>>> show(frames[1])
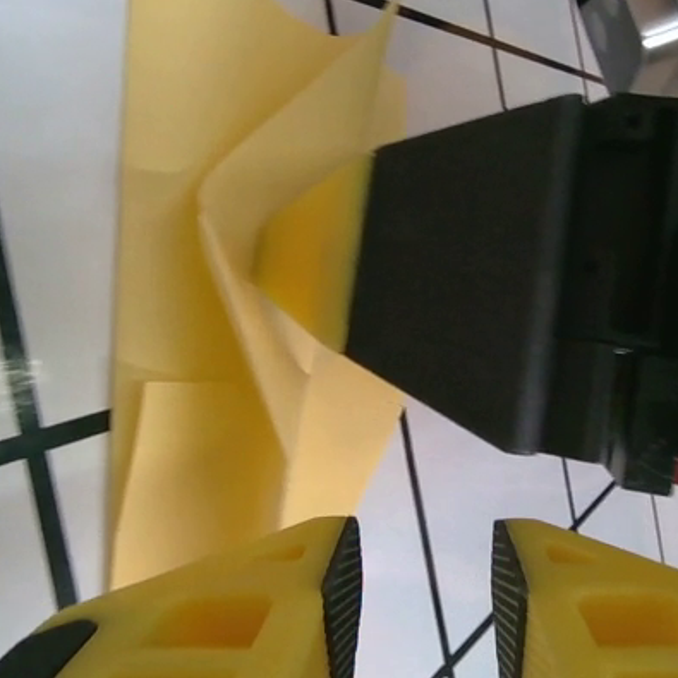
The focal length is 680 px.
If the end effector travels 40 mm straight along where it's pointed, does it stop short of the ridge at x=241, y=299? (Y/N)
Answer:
Y
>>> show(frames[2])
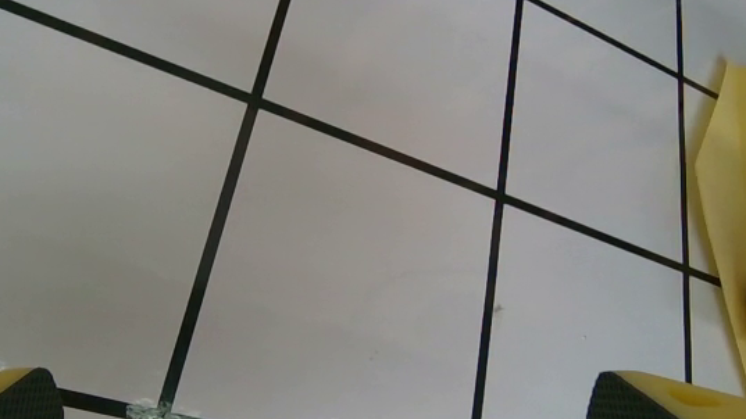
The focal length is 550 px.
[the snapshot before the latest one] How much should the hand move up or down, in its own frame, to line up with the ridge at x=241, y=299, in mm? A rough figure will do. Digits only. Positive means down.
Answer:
-7
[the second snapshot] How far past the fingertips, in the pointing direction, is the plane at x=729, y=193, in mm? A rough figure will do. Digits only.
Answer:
166
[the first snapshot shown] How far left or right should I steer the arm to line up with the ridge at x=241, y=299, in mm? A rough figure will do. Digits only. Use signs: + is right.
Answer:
-40
